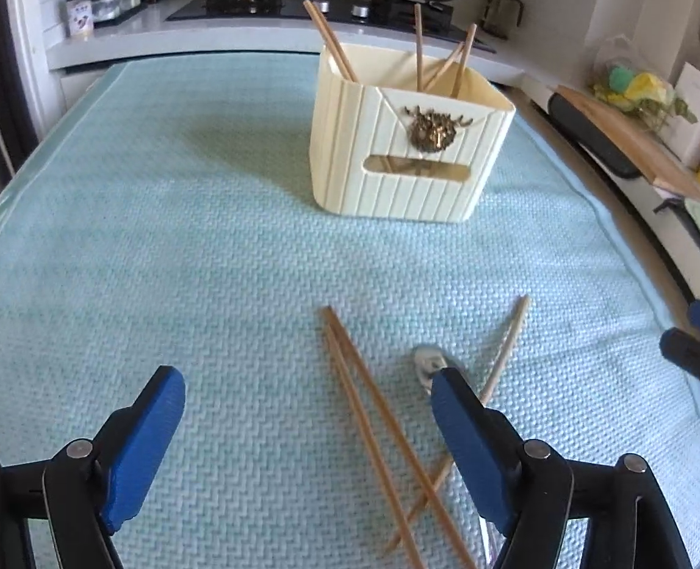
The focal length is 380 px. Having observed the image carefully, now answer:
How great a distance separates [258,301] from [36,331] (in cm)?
17.4

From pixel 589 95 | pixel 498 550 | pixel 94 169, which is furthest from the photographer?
pixel 589 95

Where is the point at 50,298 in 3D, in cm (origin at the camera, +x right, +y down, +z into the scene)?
(-23.0, 1.3, 22.4)

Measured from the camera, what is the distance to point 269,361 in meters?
0.236

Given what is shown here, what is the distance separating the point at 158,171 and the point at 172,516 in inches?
12.50

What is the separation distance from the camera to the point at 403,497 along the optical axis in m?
0.192

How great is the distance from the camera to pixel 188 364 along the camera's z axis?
0.222m

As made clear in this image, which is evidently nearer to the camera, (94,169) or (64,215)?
(64,215)

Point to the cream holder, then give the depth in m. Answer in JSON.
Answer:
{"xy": [407, 155], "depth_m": 0.291}

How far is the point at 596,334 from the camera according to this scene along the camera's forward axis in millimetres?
305

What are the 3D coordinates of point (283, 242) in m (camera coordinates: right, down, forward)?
(-0.054, -0.035, 0.306)

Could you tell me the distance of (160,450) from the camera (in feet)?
0.286

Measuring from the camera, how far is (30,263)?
238 mm

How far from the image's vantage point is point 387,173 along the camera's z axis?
308 mm

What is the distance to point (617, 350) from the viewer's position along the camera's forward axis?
292 millimetres

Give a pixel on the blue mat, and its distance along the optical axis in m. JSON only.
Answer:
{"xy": [126, 265], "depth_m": 0.260}

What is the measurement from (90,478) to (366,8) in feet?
2.951

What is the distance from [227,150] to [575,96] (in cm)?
66.4

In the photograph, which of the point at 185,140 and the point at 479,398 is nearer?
the point at 479,398
